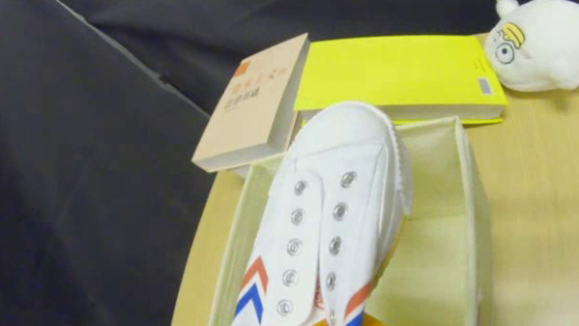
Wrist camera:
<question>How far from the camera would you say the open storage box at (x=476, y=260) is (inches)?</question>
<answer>5.5 inches</answer>
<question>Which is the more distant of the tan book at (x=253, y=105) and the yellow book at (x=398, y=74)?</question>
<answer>The tan book</answer>
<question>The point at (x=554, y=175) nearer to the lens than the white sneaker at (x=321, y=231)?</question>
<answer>No</answer>
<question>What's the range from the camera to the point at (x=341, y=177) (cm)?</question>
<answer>14.4 centimetres</answer>
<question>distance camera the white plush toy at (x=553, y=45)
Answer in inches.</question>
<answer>9.3 inches</answer>
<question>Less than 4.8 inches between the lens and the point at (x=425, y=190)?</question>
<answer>No</answer>
